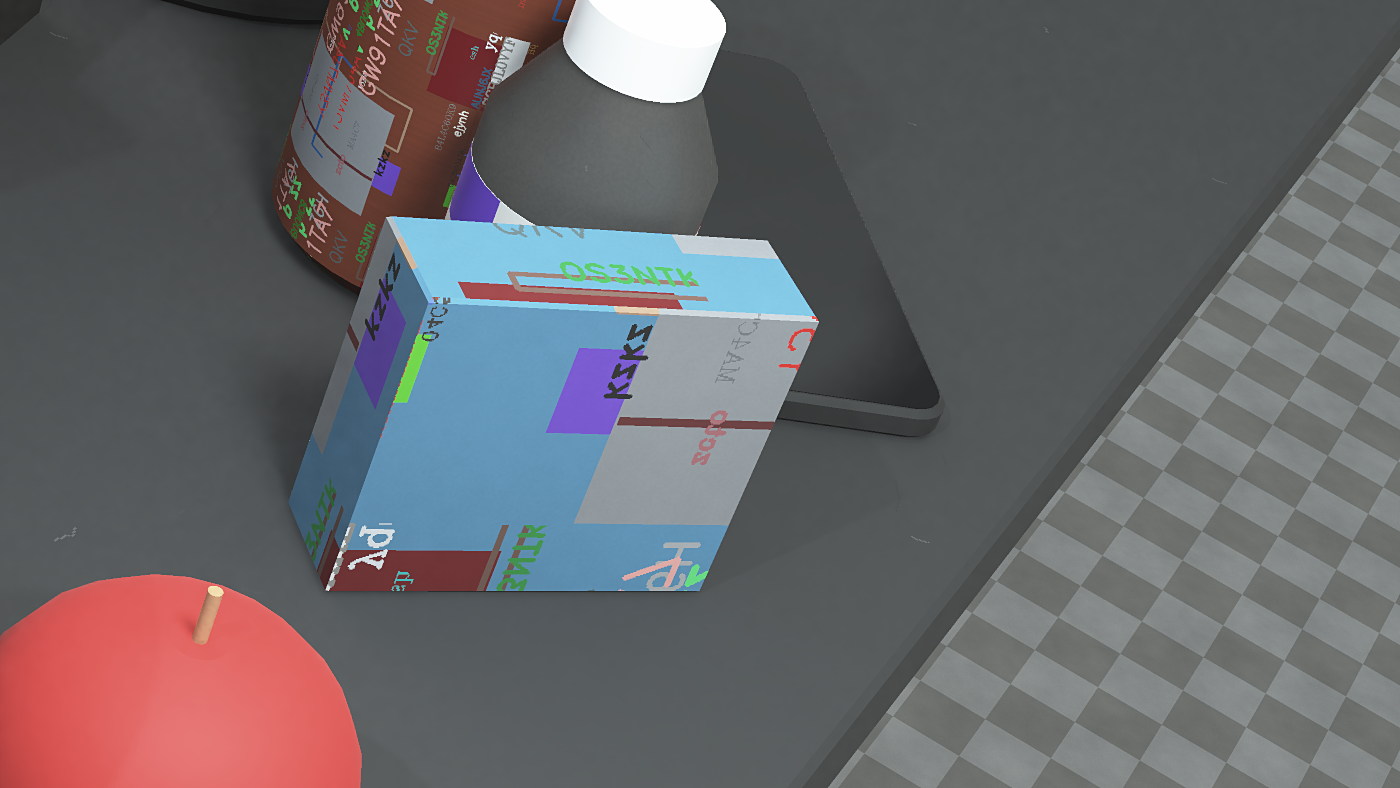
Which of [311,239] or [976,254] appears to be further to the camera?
[976,254]

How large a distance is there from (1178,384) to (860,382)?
1859mm

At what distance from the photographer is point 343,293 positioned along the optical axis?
2.291 feet

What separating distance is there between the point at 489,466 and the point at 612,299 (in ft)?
0.14

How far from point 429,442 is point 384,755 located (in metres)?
0.06

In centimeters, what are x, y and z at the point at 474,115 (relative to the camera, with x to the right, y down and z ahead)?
(-4.8, -5.9, 66.5)

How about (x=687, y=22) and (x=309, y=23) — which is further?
(x=309, y=23)

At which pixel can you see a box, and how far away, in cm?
(546, 408), 60.3 cm

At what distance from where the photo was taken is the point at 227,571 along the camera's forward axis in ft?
2.00

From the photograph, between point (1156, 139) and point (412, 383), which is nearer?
point (412, 383)

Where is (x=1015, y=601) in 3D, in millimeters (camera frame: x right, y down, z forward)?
(224, 147, 2227)

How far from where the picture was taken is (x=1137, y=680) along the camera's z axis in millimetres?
2200

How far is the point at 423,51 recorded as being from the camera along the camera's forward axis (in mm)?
659

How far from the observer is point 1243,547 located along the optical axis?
238.7 cm

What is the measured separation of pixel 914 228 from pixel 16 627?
0.36 metres

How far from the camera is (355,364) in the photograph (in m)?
0.60

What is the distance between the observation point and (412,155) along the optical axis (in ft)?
2.20

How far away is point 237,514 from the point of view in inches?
24.56
